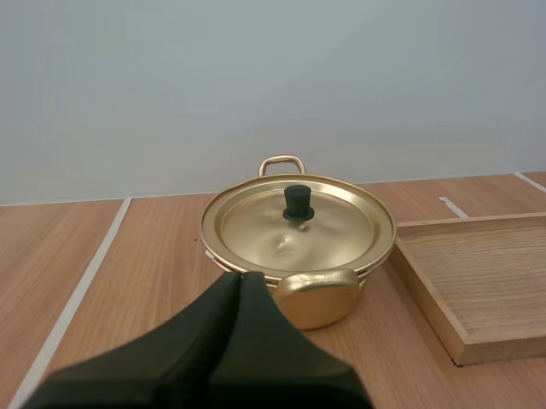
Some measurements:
> Down or up: in the picture, where is the black knob compared with the wooden tray located at <473, 273>?
(1) up (2) down
1
> Is the width of the black knob under 1 centimetre?
(1) Yes (2) No
2
> Given that the black knob won't move, must the wooden tray located at <473, 273> go left or right to reach it?
(1) left (2) right
1
